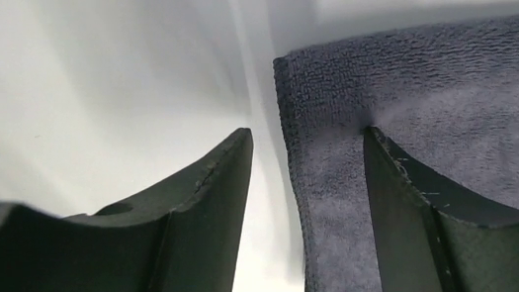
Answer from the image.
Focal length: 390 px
measured fingertip distance to the dark navy-grey terry towel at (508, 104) = 8.5 cm.
